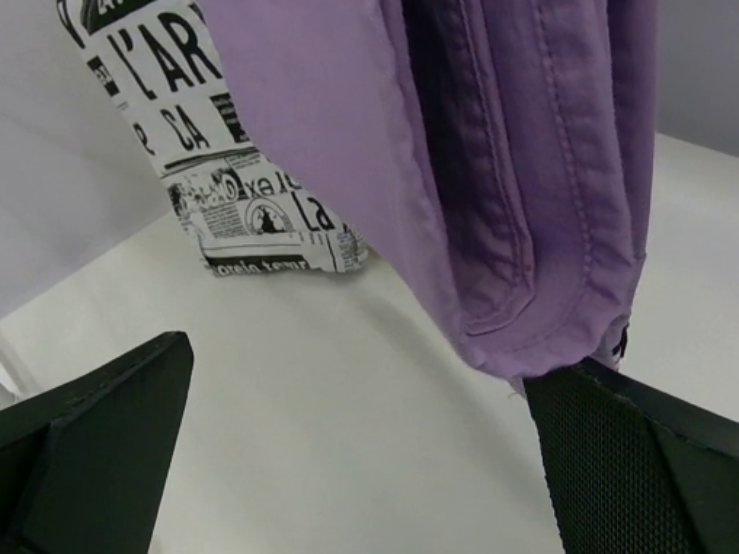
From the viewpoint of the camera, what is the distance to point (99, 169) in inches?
23.70

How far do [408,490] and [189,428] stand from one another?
0.577 ft

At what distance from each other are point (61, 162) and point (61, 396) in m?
0.56

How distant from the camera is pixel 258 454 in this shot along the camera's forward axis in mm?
394

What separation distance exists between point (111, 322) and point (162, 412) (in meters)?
0.45

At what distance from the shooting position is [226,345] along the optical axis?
0.47 meters

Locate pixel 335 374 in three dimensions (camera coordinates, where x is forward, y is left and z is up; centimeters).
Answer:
(42.5, 2.6, -7.3)

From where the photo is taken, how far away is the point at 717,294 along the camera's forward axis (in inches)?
15.46

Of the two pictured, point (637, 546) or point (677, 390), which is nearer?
point (637, 546)

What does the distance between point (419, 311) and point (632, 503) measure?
0.36 m

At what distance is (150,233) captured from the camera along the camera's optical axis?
62.4cm

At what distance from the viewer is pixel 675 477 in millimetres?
79

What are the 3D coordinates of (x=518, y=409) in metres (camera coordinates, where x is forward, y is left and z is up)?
(0.369, -0.095, -0.085)

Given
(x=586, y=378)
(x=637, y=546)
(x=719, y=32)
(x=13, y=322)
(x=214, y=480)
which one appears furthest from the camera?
(x=13, y=322)

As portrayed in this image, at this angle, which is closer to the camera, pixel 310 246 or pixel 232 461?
pixel 232 461

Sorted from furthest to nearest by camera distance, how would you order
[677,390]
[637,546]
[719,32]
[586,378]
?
[719,32] > [677,390] > [586,378] > [637,546]

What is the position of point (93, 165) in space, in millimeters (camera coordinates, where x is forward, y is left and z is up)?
(597, 297, 121)

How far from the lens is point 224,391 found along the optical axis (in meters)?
0.44

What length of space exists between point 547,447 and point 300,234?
354 mm

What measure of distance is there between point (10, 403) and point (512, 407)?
37.3 centimetres

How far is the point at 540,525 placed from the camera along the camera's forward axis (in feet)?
1.04

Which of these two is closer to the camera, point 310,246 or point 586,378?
point 586,378

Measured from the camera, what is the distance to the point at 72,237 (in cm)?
61.7
